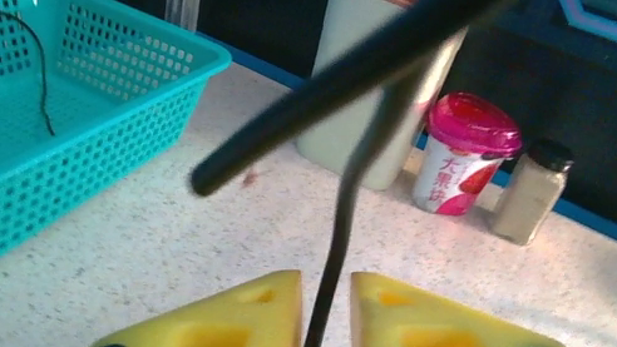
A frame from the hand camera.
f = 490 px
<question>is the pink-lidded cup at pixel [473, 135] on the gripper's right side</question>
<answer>yes</answer>
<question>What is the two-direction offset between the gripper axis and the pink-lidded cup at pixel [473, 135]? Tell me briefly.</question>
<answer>Move 13.9cm right and 15.1cm down.</answer>
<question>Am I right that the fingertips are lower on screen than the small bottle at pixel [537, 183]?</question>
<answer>Yes.</answer>
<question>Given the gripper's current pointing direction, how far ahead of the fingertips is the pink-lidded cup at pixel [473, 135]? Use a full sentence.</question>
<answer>Depth-wise, along the approach, the pink-lidded cup at pixel [473, 135] lies in front of the fingers by 34.0cm.</answer>
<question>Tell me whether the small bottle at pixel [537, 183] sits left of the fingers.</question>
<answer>no</answer>
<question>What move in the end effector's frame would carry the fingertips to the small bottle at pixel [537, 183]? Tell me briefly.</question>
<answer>You'd move 20.6cm right, 19.8cm down and 33.0cm forward.</answer>
